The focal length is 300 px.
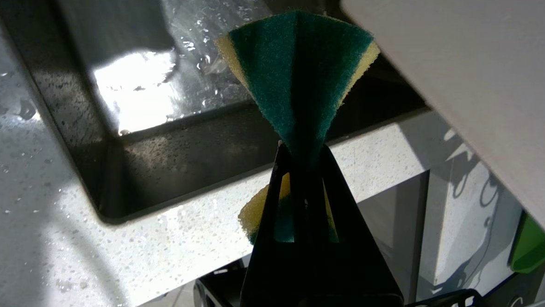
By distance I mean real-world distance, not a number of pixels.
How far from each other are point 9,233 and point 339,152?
0.328 metres

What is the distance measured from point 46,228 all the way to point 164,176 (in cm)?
12.5

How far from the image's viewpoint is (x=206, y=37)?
1.541 feet

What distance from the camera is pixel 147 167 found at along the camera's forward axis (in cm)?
37.8

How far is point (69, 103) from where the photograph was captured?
0.966 ft

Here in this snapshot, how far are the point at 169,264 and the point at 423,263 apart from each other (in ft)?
1.643

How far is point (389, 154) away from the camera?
1.342 ft

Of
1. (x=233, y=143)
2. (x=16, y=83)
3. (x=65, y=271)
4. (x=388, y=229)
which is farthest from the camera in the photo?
(x=388, y=229)

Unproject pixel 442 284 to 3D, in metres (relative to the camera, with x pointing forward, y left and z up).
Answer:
(0.586, -0.343, -0.263)

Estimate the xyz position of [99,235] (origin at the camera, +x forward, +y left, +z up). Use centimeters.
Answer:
(27.4, 15.9, -7.6)

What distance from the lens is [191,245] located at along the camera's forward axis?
0.320m

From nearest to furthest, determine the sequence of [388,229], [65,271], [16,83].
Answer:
1. [16,83]
2. [65,271]
3. [388,229]

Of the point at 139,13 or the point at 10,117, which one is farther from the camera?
the point at 139,13

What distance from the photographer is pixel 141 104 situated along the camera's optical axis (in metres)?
0.442

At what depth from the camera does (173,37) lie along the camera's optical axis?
1.461 ft

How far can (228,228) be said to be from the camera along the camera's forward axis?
0.332 m

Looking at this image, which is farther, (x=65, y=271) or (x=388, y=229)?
(x=388, y=229)

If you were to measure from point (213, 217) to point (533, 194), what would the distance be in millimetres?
311

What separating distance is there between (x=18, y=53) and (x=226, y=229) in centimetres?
23.4

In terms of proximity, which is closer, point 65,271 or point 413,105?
point 65,271

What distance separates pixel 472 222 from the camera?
22.10 inches

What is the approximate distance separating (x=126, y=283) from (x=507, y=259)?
2.625 feet

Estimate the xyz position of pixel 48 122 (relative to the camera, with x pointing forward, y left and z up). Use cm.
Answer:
(23.1, 17.2, 2.4)
